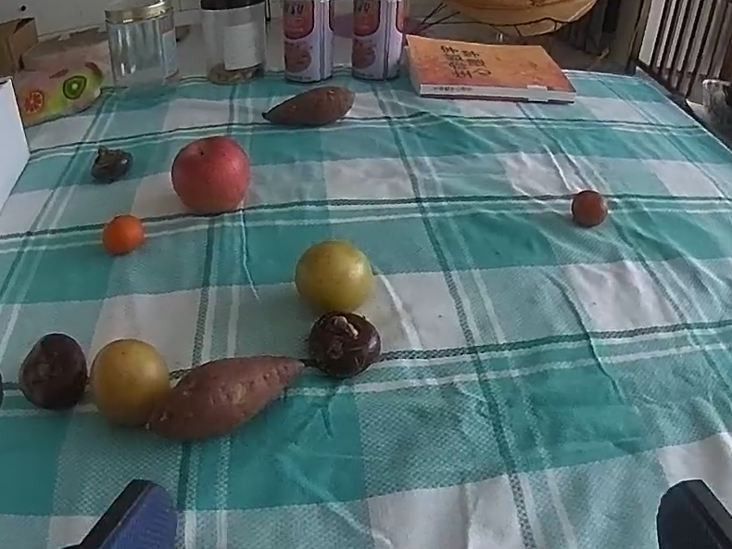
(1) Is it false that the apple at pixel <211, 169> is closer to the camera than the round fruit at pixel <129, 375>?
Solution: yes
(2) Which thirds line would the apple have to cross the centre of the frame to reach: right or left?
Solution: right
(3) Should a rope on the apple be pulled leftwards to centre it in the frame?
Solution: no
